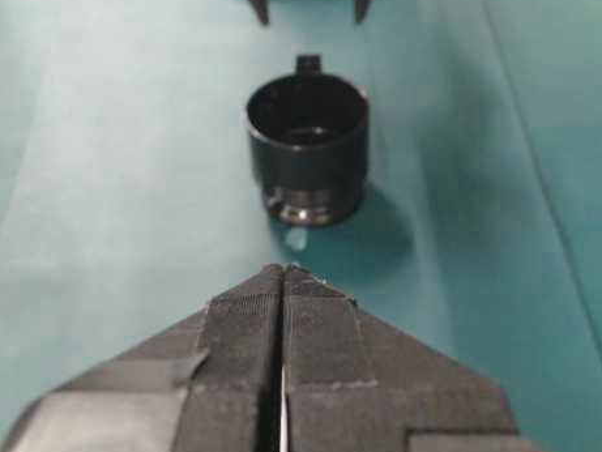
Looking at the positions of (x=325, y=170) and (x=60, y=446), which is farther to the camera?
(x=325, y=170)

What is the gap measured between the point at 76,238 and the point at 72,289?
0.137 feet

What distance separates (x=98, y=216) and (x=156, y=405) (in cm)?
46.8

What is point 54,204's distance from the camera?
1.773 ft

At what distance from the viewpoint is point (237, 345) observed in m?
0.097

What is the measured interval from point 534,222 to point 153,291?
22.5 cm

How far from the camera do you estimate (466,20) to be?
65.6 centimetres

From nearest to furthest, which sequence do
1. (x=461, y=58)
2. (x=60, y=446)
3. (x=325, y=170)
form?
(x=60, y=446) < (x=325, y=170) < (x=461, y=58)

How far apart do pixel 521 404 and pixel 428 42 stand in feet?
1.050

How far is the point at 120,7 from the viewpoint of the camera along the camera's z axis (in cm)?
70.6

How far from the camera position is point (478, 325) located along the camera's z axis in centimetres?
44.8

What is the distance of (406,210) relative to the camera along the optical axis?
513mm

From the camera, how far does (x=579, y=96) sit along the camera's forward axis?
1.904 feet

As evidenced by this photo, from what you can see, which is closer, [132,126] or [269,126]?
[269,126]

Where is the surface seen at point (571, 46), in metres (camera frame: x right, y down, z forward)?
(0.197, -0.130, 0.622)

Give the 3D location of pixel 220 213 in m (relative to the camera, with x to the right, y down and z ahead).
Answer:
(-0.050, -0.008, 0.523)

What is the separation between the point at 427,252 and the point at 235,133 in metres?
0.167

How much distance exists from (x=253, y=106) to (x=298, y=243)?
8.3 centimetres

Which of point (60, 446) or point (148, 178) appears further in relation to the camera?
point (148, 178)

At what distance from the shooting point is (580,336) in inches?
17.24

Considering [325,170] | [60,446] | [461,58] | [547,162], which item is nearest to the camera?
[60,446]

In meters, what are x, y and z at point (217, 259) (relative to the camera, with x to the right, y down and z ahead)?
(-0.049, 0.020, 0.496)

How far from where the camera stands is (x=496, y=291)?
0.463 metres
